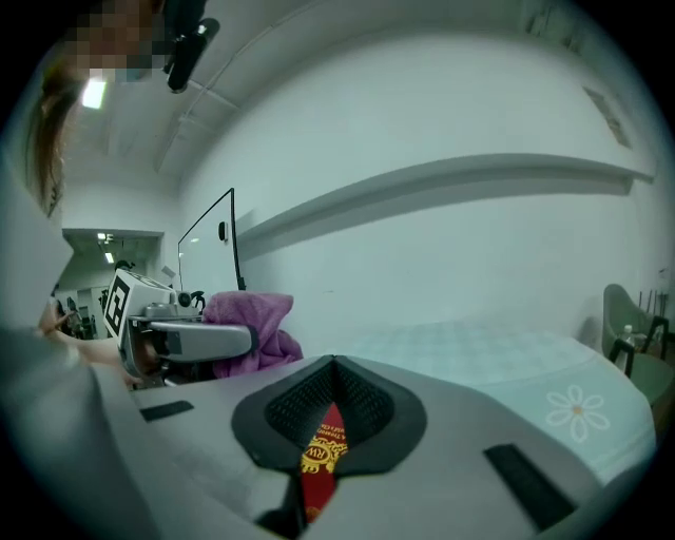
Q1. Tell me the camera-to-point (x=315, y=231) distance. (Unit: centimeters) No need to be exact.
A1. Roughly 96 centimeters from the viewpoint.

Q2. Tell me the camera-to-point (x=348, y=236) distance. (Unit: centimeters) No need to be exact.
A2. Roughly 88 centimeters from the viewpoint.

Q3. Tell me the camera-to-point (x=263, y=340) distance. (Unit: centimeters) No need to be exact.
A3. Roughly 13 centimeters from the viewpoint.

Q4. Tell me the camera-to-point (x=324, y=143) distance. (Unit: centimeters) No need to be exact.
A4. Roughly 75 centimeters from the viewpoint.

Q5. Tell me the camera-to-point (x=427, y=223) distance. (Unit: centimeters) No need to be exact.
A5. Roughly 72 centimeters from the viewpoint.

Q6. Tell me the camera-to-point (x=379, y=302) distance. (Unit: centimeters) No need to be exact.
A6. Roughly 84 centimeters from the viewpoint.

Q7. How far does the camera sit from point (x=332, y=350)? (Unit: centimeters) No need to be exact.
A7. 66 centimeters, roughly.

